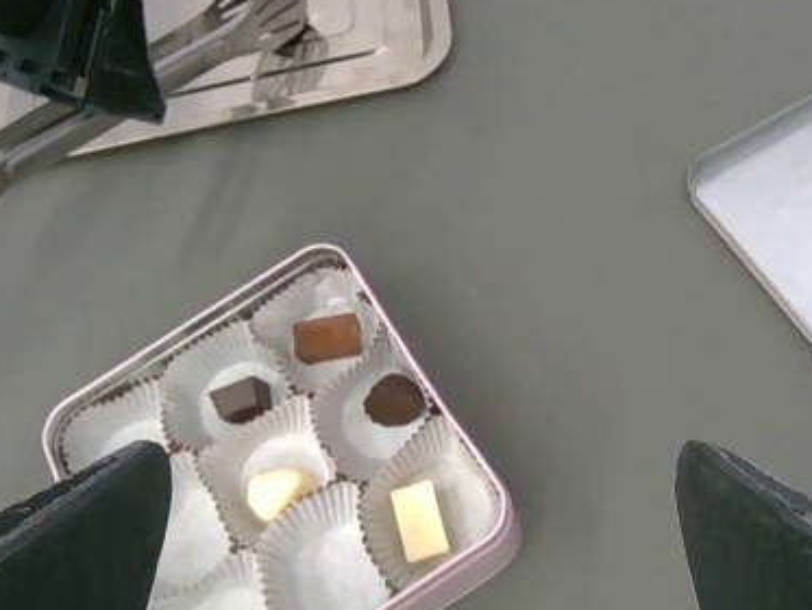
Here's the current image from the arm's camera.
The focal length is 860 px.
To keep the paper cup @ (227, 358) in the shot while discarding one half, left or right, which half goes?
right

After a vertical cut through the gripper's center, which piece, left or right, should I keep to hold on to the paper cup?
left

